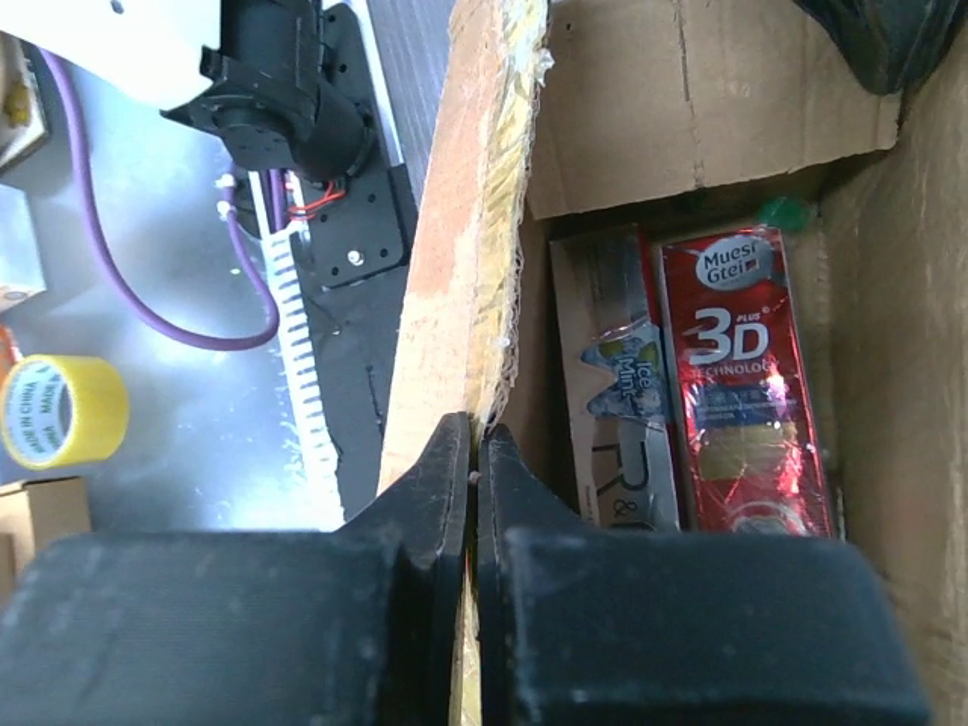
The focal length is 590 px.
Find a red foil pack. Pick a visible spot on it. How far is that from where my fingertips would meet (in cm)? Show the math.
Where the fingertips would meet: pixel (475, 434), depth ≈ 14.9 cm
Red foil pack: pixel (753, 469), depth ≈ 27.6 cm
Forward = object depth − fingertip depth = 27.6 − 14.9 = 12.7 cm
Right of the fingertips ≈ 12.8 cm
Down from the fingertips ≈ 3.2 cm
Total distance = √(forward² + right² + down²) = √(12.7² + 12.8² + 3.2²) = 18.3 cm
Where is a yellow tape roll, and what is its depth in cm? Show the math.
Location: (65, 401)
Edge pixels: (64, 356), (64, 465)
Apparent size = 465 − 356 = 109 px
Actual size ≈ 8.6 cm
Depth = focal length × actual size ÷ apparent size = 590 × 8.6 ÷ 109 = 46.6 cm
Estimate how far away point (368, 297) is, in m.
0.41
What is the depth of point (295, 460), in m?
0.43
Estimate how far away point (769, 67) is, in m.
0.19
